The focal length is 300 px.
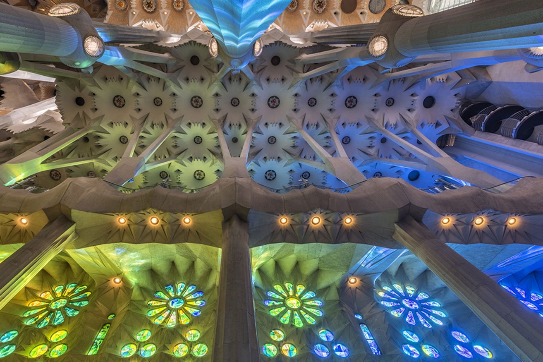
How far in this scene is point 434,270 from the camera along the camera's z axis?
7019mm

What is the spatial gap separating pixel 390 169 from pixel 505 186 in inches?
281

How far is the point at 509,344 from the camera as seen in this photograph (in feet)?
18.9

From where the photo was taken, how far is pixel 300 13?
1703 centimetres

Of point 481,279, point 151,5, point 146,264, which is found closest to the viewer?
point 481,279

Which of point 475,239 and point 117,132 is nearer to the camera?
point 475,239

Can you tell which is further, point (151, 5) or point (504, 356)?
point (151, 5)

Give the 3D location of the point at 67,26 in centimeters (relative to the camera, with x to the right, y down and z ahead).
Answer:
(-513, -387, 719)

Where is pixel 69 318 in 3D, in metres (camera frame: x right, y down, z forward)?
(-6.58, 4.45, 9.57)

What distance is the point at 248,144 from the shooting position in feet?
42.7

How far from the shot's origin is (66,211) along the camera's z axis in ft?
25.6

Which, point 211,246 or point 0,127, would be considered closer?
point 211,246

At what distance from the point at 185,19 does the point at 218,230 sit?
1418 centimetres

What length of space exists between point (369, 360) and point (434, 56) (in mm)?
11696

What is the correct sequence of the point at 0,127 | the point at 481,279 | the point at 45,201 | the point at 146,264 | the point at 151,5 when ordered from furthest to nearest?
the point at 151,5 → the point at 0,127 → the point at 146,264 → the point at 45,201 → the point at 481,279

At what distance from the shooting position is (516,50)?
957cm

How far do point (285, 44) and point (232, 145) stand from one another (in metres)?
5.45

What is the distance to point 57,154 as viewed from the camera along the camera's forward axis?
14.3 meters

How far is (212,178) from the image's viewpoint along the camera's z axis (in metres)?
16.1

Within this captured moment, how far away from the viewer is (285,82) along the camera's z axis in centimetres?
1435

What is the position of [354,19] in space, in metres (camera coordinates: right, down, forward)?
(4.68, -9.20, 17.17)

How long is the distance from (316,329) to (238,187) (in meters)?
5.24

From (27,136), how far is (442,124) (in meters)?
21.6
